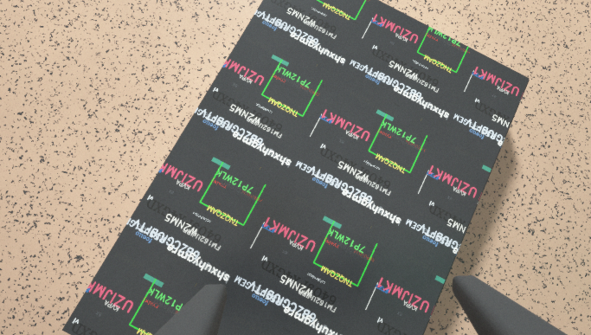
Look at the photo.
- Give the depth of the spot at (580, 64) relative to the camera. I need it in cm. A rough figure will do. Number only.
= 24
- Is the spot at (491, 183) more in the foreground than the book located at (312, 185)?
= nope
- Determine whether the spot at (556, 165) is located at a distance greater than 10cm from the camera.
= yep
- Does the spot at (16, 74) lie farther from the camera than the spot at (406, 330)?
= yep
